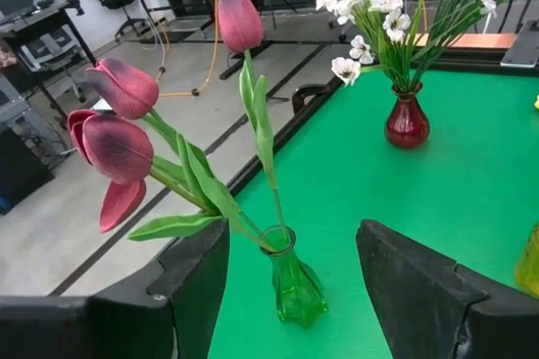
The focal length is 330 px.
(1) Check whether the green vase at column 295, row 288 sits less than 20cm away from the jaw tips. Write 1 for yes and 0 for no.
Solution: 0
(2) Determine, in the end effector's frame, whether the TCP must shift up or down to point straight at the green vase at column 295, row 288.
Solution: down
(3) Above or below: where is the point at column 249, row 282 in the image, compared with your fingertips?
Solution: below
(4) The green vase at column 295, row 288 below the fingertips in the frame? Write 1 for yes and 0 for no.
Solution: 1
